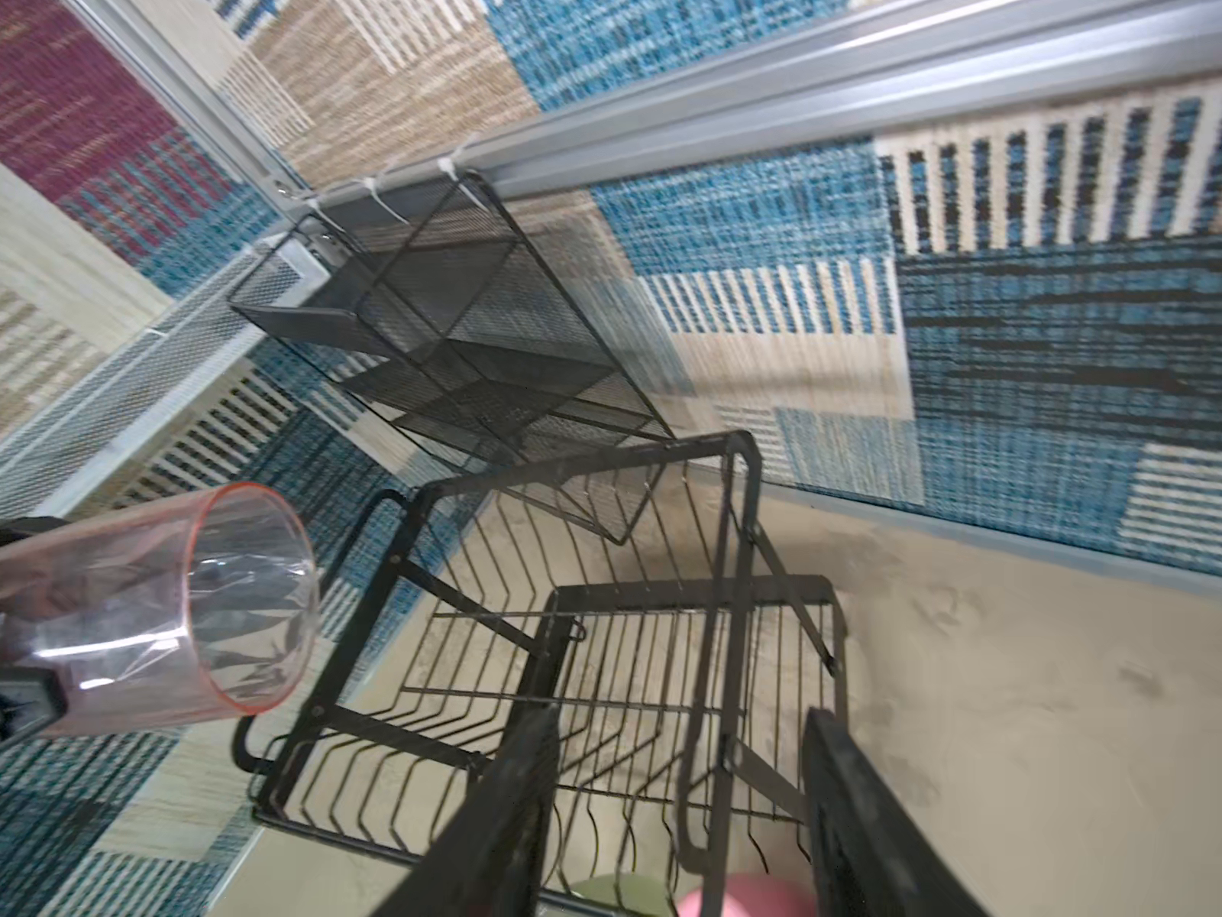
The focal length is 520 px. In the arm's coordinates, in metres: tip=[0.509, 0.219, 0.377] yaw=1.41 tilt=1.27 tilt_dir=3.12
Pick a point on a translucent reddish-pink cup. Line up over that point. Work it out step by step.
Translucent reddish-pink cup: at (160, 600)
Where the gripper would land: (899, 915)
Offset right in the image ≈ -0.169 m
Offset up in the image ≈ 0.055 m
Image right, in the arm's axes = (cos(yaw), sin(yaw)) = (cos(1.41), sin(1.41)) = (0.160, 0.987)
Image up, in the arm's axes = (-sin(yaw), cos(yaw)) = (-0.987, 0.160)
Move = offset right * image right + offset up * image up = -0.169 * (0.160, 0.987) + 0.055 * (-0.987, 0.160) = (-0.081, -0.158) m
Goal = tip + move = (0.509, 0.219) + (-0.081, -0.158) = (0.428, 0.061) m
Length of the move = sqrt((-0.081)^2 + (-0.158)^2) = 0.178 m
Lined up before the move (within 0.02 m)? 0.178 >= 0.02, so no
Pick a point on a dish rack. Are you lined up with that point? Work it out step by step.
Dish rack: at (674, 647)
Where the gripper would land: (899, 915)
Offset right in the image ≈ -0.153 m
Offset up in the image ≈ 0.191 m
Image right, in the arm's axes = (cos(yaw), sin(yaw)) = (cos(1.41), sin(1.41)) = (0.160, 0.987)
Image up, in the arm's axes = (-sin(yaw), cos(yaw)) = (-0.987, 0.160)
Move = offset right * image right + offset up * image up = -0.153 * (0.160, 0.987) + 0.191 * (-0.987, 0.160) = (-0.213, -0.120) m
Goal = tip + move = (0.509, 0.219) + (-0.213, -0.120) = (0.296, 0.099) m
Length of the move = sqrt((-0.213)^2 + (-0.120)^2) = 0.244 m
Lined up (within 0.02 m)? 0.244 >= 0.02, so no
